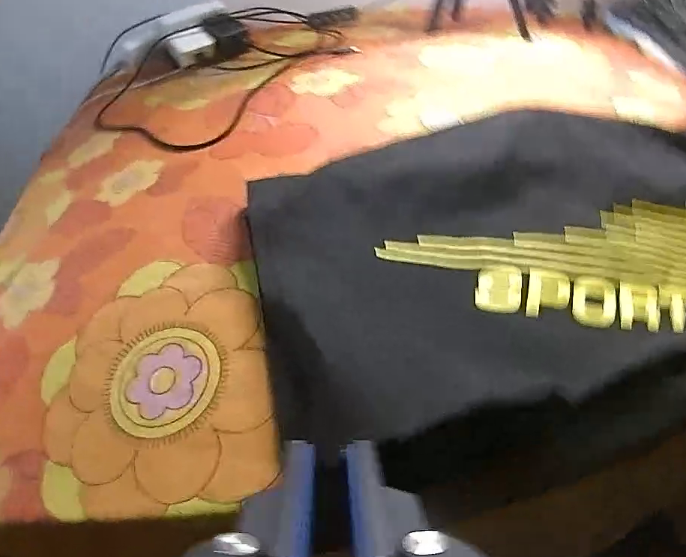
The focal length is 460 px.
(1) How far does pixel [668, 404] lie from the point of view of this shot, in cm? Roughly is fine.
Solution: The camera is 16 centimetres from pixel [668, 404].
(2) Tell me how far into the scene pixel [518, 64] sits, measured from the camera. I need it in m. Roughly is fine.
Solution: It's roughly 0.42 metres from the lens.
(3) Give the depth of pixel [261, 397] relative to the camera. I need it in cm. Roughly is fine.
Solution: Approximately 19 centimetres.
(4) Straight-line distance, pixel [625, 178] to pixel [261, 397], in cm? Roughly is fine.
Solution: Roughly 26 centimetres in a straight line.
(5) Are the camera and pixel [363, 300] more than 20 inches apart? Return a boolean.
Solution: False
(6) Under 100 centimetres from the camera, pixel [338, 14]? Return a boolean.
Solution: True
